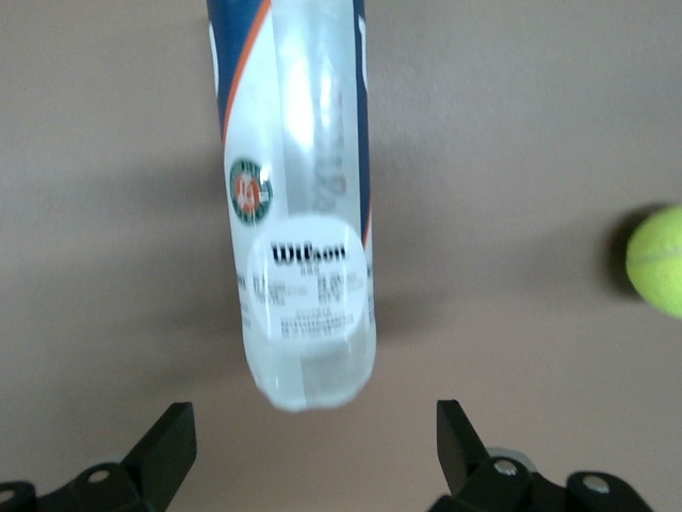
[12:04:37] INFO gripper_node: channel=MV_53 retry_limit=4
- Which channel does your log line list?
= The log line lists channel MV_53.
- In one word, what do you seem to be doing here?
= Grasping
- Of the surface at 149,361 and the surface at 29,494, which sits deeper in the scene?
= surface at 149,361
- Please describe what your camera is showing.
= A clear plastic Wilson container with blue, white and orange markings lies on a plain greyish-beige surface, with a yellow-green ball at the right edge and two black gripper fingers at the bottom.
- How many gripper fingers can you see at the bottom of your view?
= There are two gripper fingers.
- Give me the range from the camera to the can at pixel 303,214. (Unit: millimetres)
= 186
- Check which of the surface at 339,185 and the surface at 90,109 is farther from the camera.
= surface at 90,109
